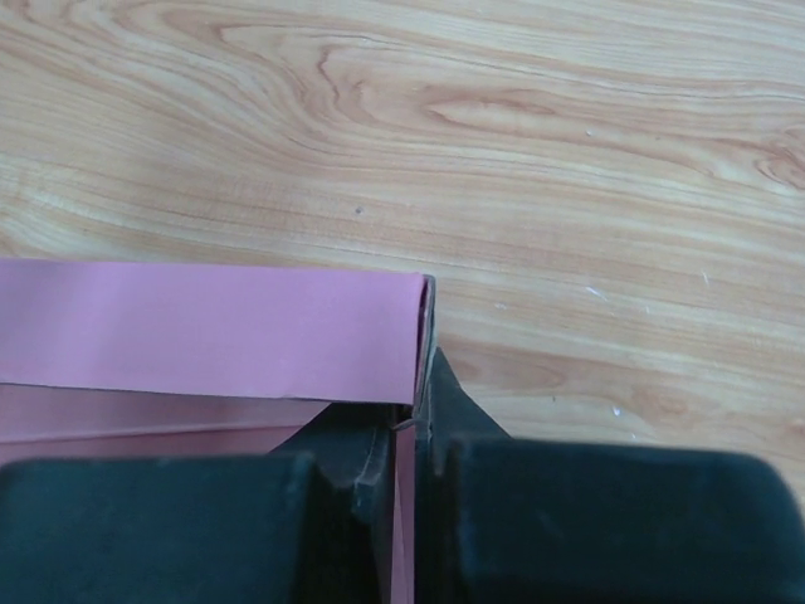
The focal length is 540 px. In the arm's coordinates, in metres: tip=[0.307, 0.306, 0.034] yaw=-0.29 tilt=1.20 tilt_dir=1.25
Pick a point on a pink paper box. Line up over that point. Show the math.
Pink paper box: at (77, 359)
Going straight down, the gripper lands at: (381, 364)
Error right in the picture ~ -0.050 m
Error up in the picture ~ -0.012 m
Picture right, in the arm's axes = (cos(yaw), sin(yaw)) = (cos(-0.29), sin(-0.29)) = (0.958, -0.286)
Picture up, in the arm's axes = (-sin(yaw), cos(yaw)) = (0.286, 0.958)
Move = error right * picture right + error up * picture up = -0.050 * (0.958, -0.286) + (-0.012) * (0.286, 0.958) = (-0.051, 0.003) m
New position = tip + move = (0.307, 0.306) + (-0.051, 0.003) = (0.256, 0.309) m
Length of the move = sqrt((-0.051)**2 + 0.003**2) = 0.051 m
Lined up before the move (within 0.02 m)? 0.051 >= 0.02, so no
